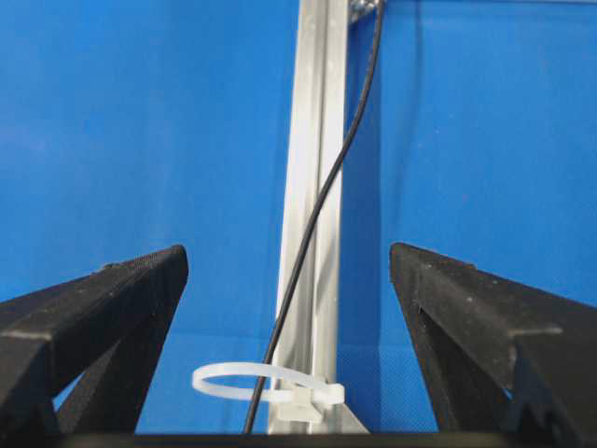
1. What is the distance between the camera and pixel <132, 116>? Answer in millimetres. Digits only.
373
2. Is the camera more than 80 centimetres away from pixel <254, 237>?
no
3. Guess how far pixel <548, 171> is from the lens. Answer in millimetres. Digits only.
346
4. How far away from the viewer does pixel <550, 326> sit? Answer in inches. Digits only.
3.5
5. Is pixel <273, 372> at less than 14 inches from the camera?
yes
